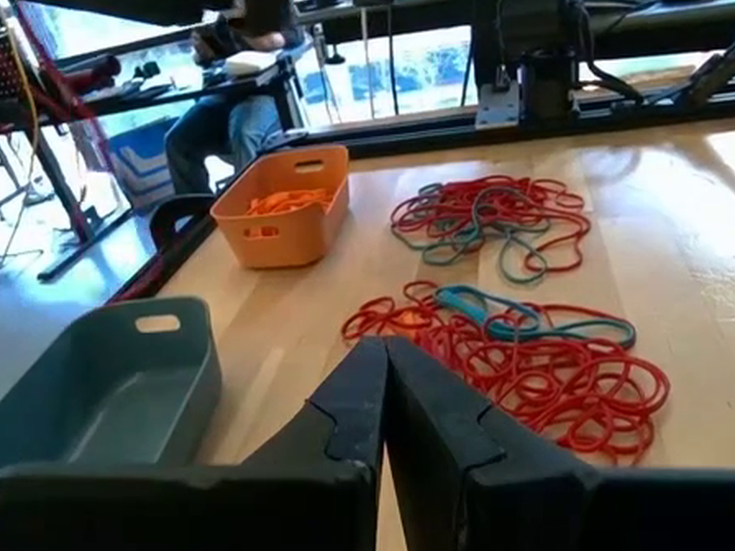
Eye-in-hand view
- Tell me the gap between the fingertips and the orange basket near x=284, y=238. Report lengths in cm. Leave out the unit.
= 35.4
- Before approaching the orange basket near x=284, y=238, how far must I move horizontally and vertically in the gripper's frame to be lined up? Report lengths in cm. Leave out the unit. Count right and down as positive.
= (-5.7, 7.8)
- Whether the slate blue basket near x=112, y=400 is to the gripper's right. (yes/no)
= no
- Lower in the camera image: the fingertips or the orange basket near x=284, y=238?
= the fingertips
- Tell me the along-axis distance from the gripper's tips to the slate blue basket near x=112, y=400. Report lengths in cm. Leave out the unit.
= 21.5
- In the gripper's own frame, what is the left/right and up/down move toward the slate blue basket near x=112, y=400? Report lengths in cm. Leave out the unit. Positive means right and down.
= (-16.7, 15.8)
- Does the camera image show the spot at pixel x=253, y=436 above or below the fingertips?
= below
